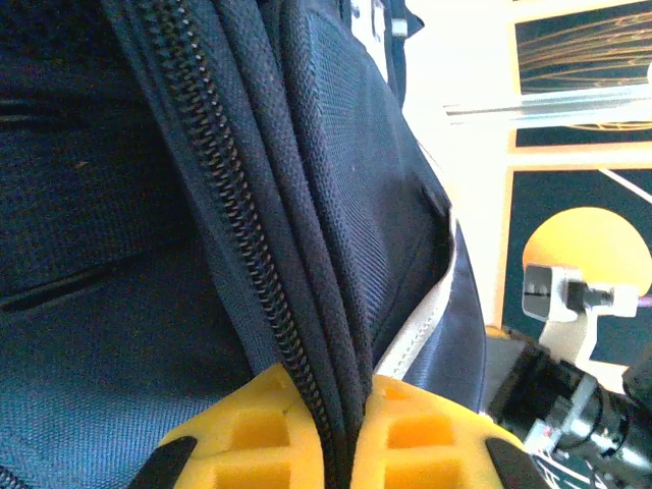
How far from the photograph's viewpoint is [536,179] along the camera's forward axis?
0.690 metres

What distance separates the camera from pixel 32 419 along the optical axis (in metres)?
0.086

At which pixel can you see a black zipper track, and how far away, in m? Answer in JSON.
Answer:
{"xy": [235, 234], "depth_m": 0.067}

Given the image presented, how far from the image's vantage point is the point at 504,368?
28.5 cm

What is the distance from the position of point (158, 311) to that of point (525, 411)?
0.269 meters

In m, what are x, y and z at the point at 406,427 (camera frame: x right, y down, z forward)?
(0.015, 0.032, 0.070)

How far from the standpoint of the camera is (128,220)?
0.099 metres

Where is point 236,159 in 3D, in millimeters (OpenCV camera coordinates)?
(-14, -14, 64)

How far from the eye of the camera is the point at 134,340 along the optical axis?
0.103 meters

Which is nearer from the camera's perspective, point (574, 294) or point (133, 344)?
point (133, 344)

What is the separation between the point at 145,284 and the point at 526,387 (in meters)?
0.279

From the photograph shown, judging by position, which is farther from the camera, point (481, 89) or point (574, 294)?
point (481, 89)

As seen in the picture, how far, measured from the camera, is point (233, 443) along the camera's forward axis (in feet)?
0.222

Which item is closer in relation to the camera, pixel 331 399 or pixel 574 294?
pixel 331 399

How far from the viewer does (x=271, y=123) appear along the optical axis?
6.5 cm

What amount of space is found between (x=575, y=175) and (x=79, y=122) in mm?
749

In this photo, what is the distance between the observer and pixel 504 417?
0.935ft
